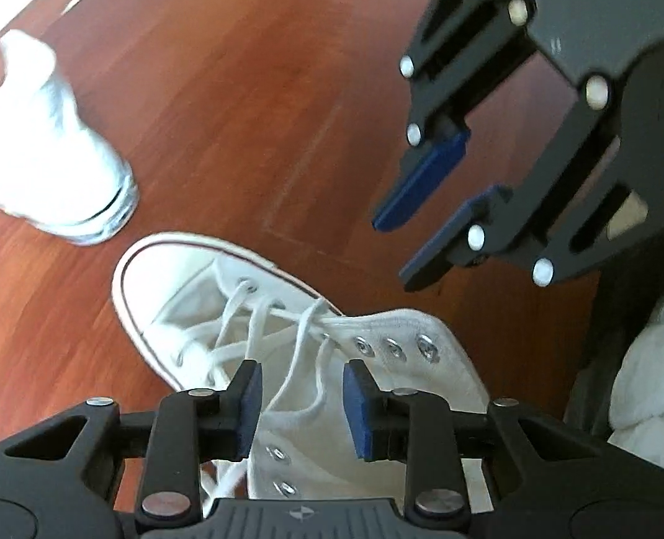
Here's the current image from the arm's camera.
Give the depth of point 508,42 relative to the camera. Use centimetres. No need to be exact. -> 13 centimetres.
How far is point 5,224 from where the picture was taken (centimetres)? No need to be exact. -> 32 centimetres.
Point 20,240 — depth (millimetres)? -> 313 millimetres.
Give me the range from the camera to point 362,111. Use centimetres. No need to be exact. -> 36 centimetres.
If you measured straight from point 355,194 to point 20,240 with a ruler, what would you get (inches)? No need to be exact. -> 11 inches.
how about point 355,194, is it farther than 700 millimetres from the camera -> No.
